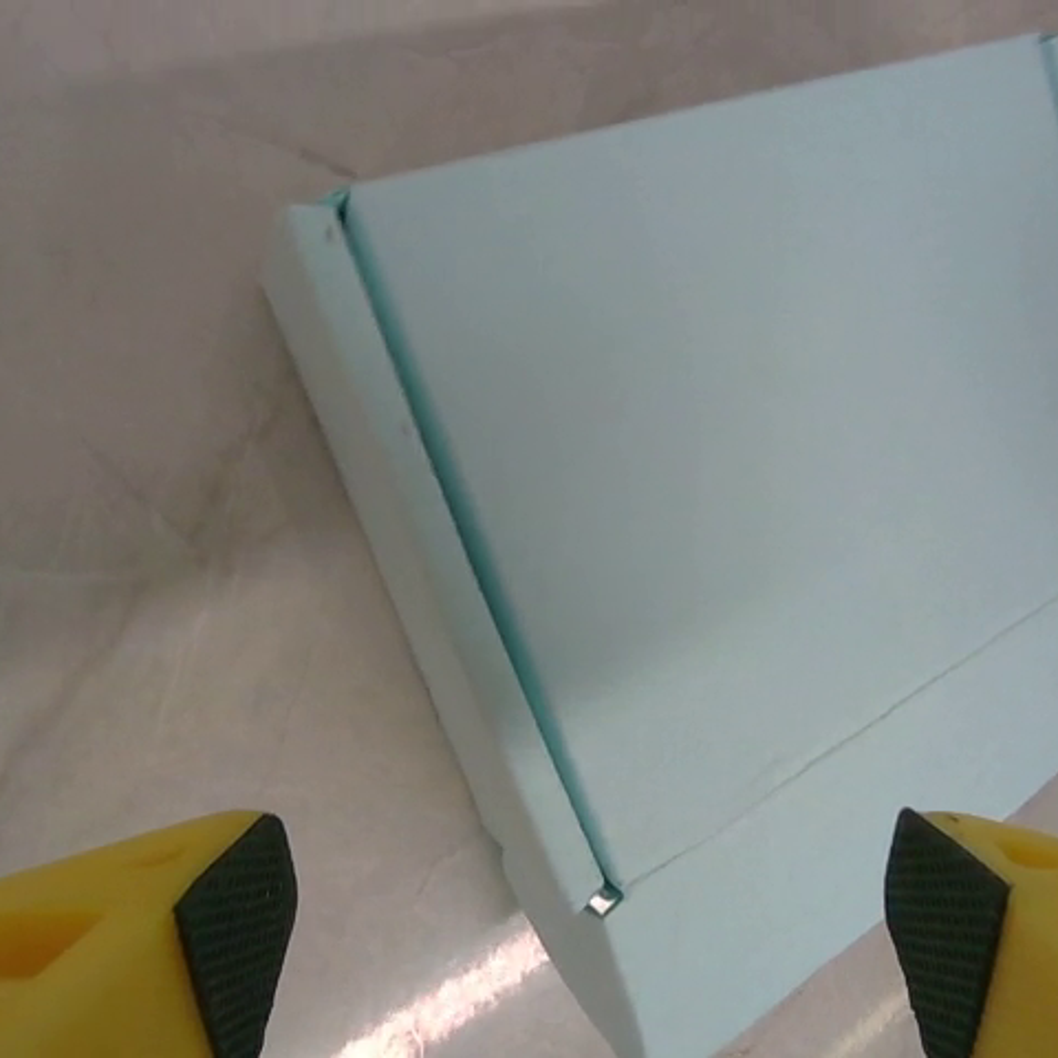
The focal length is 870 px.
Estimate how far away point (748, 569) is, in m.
0.131
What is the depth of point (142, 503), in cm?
13.1
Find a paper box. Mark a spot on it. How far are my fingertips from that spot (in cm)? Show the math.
Where the fingertips would meet: pixel (592, 859), depth ≈ 9.3 cm
Paper box: pixel (752, 508), depth ≈ 13.1 cm
Forward = object depth − fingertip depth = 13.1 − 9.3 = 3.8 cm
Right of the fingertips ≈ 2.5 cm
Down from the fingertips ≈ -3.9 cm
Total distance = √(forward² + right² + down²) = √(3.8² + 2.5² + (-3.9)²) = 6.0 cm
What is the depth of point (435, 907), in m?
0.153
